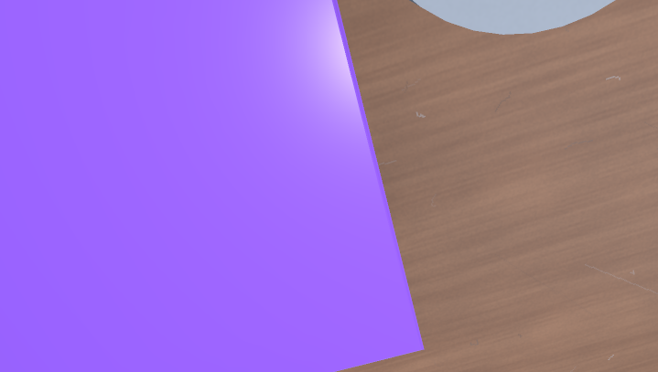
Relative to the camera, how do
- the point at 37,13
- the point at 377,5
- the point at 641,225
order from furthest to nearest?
the point at 641,225, the point at 377,5, the point at 37,13

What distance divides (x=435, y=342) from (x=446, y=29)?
89 millimetres

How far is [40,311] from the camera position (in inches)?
4.45

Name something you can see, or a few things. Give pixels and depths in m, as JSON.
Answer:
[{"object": "box", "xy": [154, 190], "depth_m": 0.105}]

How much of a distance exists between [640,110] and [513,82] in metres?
0.034

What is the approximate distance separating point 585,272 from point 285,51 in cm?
11.6

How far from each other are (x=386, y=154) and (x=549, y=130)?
0.041 metres

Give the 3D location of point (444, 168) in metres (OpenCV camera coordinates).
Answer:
(0.029, -0.004, 0.154)

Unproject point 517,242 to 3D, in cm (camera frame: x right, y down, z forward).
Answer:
(5.1, 1.5, 16.4)

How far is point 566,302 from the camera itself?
0.567 ft

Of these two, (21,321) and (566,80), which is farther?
(566,80)

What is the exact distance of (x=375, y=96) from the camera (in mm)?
146

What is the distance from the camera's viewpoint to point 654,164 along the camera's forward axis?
0.516 feet

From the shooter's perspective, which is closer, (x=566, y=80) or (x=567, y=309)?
(x=566, y=80)

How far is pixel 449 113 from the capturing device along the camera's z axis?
148 millimetres

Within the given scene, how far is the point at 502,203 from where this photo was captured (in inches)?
6.26

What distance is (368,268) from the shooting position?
0.373ft

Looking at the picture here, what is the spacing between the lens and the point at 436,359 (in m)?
0.178
